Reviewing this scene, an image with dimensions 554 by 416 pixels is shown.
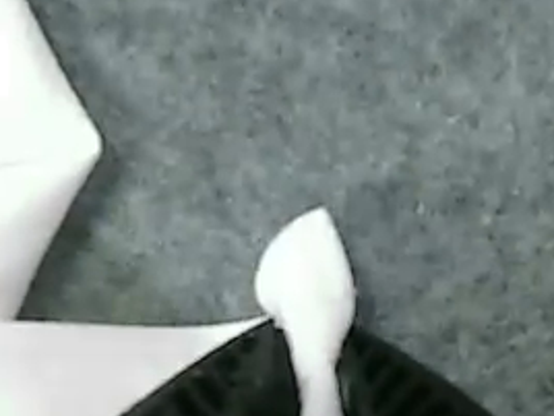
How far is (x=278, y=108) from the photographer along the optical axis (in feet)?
0.423

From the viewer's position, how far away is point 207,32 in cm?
12.7

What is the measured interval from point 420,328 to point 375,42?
41 millimetres

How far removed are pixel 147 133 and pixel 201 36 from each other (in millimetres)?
15

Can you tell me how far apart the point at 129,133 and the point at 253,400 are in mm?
42

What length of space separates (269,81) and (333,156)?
0.044ft

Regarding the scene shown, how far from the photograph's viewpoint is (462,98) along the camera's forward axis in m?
0.127

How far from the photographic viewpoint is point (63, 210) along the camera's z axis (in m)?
0.131

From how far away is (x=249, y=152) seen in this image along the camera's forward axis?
131 millimetres

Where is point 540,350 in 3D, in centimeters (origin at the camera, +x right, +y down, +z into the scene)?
(3.8, 2.1, 13.4)

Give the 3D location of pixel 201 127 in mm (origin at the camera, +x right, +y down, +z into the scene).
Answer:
(-10, -11, 130)

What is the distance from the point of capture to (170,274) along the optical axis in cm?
13.6

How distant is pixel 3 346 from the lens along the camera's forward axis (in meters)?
0.131

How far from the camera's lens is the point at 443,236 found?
13.1 cm

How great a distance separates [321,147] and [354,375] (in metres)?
0.032

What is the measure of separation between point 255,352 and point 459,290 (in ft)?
0.104

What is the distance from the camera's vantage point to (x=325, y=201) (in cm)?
13.1

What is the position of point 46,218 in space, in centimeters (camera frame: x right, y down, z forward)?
(-3.0, 0.1, 12.9)
